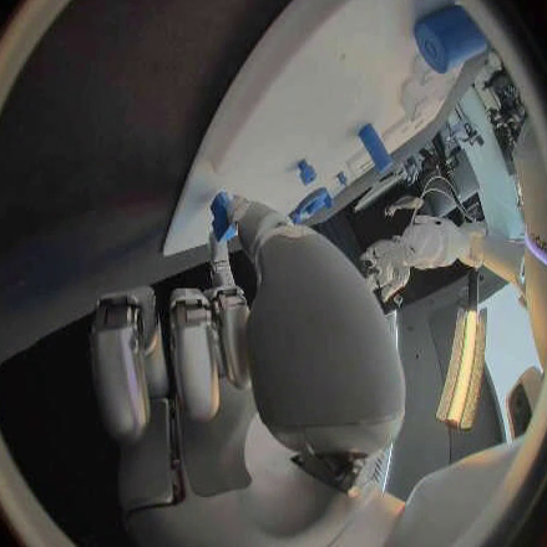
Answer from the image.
lens-to-point at (271, 170) distance: 5 inches
line length the point at (216, 187) to the point at (196, 207): 1 inch
the point at (168, 167)/the point at (147, 243) farther from lens: the point at (147, 243)
straight-line distance the point at (161, 122) to the point at (327, 127): 4 inches
